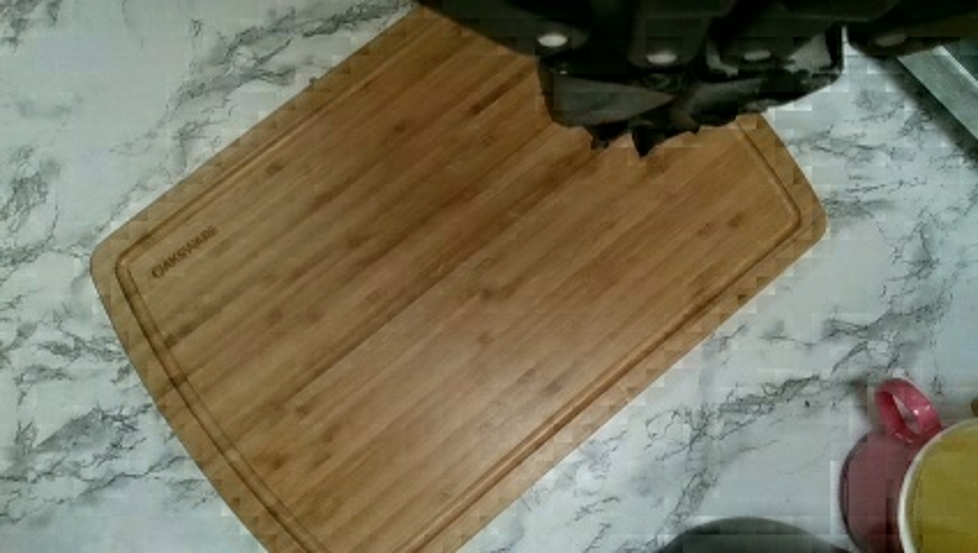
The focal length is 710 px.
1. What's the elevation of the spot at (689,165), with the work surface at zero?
Relative to the work surface, the height of the spot at (689,165) is 1.6 cm.
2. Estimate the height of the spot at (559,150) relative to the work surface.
Measured up from the work surface, the spot at (559,150) is at 1.5 cm.
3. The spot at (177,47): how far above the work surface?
Relative to the work surface, the height of the spot at (177,47) is 0.0 cm.
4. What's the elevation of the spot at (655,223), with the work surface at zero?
The spot at (655,223) is 1.5 cm above the work surface.
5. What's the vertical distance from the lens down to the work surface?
The camera is 46.6 cm above the work surface.
